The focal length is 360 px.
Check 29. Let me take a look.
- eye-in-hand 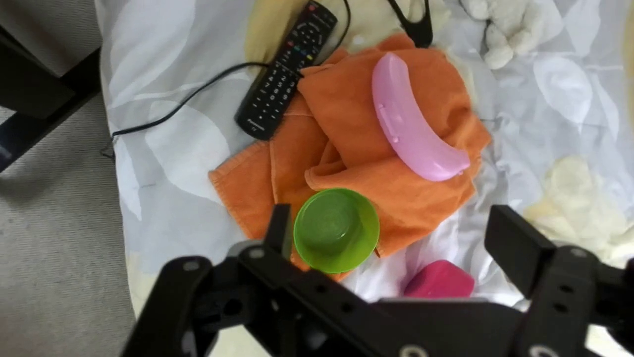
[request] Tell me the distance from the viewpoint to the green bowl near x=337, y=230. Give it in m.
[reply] It's about 0.540 metres away.
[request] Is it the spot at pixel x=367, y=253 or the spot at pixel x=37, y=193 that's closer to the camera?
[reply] Pretty sure it's the spot at pixel x=367, y=253.
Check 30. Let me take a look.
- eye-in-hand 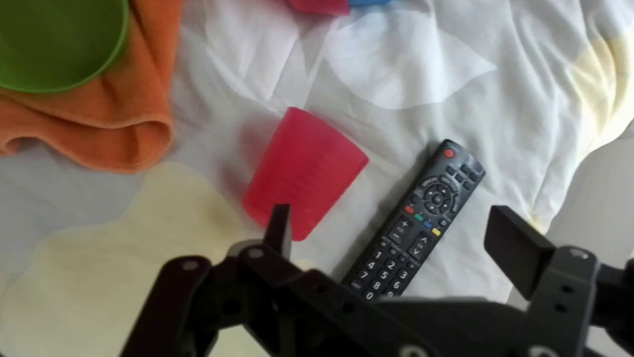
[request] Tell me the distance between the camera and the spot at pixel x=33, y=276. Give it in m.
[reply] Roughly 0.276 metres from the viewpoint.
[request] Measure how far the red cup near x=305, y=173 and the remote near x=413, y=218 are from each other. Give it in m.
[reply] That's roughly 0.115 metres.
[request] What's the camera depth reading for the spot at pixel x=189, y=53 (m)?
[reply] Depth: 0.299 metres.
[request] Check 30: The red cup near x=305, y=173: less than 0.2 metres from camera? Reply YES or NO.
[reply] NO
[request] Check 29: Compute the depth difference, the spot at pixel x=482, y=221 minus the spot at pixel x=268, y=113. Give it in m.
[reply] By about 0.157 metres.
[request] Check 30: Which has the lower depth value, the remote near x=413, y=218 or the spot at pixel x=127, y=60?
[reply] The closer one is the spot at pixel x=127, y=60.
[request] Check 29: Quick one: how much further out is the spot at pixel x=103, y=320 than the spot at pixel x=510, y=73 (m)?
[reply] My estimate is 0.376 metres.
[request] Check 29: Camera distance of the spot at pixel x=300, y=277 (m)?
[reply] Its depth is about 0.096 metres.
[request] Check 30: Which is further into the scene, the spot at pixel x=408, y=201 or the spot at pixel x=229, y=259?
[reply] Probably the spot at pixel x=408, y=201.
